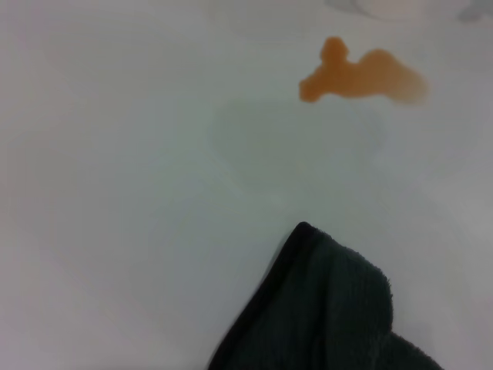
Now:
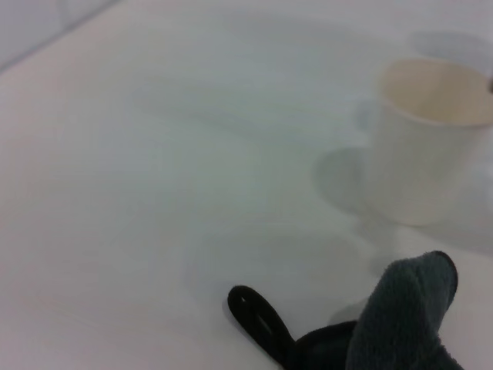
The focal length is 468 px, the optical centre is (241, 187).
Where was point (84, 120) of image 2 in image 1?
out of view
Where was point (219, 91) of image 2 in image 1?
out of view
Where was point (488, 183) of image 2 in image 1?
out of view
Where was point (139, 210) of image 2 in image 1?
out of view
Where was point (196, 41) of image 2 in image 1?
out of view
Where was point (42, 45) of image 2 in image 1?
out of view
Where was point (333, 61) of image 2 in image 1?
out of view
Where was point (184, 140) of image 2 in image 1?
out of view
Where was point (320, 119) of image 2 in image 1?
out of view
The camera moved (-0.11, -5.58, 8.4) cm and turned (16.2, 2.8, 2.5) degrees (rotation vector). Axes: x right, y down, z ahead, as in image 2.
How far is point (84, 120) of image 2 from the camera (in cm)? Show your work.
Match in image 1: out of view, so can't triangulate
Depth by eye ≈ 35.0 cm
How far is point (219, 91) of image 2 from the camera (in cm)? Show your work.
Match in image 1: out of view, so can't triangulate
Depth by eye ≈ 39.3 cm
